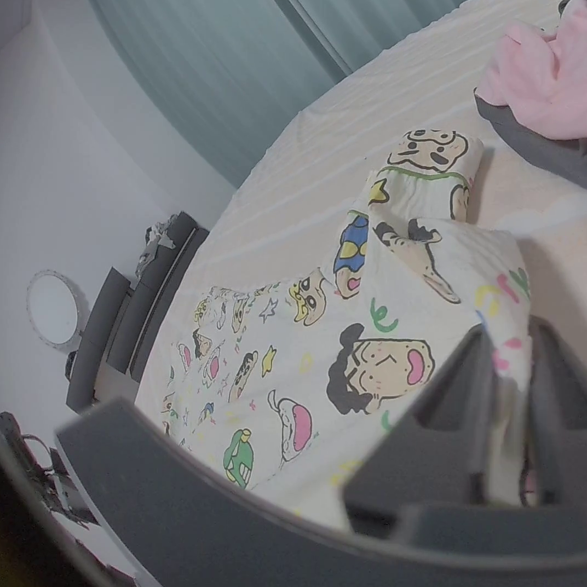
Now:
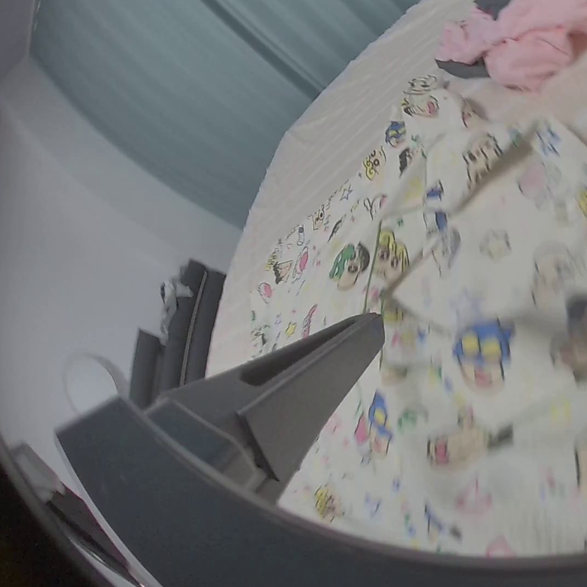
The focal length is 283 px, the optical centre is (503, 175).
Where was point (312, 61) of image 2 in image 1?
[345, 40]
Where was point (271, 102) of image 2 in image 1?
[293, 75]
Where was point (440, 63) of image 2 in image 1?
[482, 106]
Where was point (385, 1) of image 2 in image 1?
out of view
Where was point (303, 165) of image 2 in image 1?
[279, 176]
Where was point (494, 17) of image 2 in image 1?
out of view
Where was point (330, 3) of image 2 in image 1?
out of view
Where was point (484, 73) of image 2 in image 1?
out of view
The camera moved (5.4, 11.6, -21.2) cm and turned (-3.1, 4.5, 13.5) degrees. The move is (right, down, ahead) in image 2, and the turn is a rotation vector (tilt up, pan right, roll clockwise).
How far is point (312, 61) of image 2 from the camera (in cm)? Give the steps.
Same point in image 1: (345, 40)
Lens distortion: too large to triangulate
Estimated depth ≈ 125.2 cm
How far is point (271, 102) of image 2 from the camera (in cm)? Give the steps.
Same point in image 1: (293, 75)
Lens distortion: too large to triangulate
Estimated depth ≈ 131.4 cm
